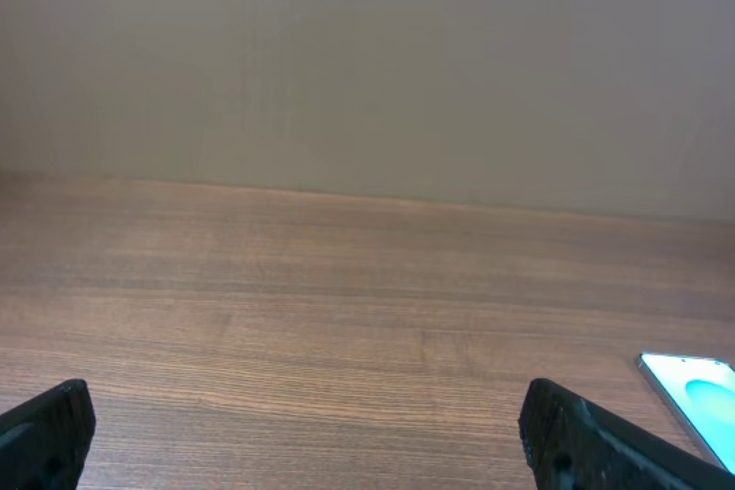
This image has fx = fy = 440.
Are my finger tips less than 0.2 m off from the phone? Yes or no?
No.
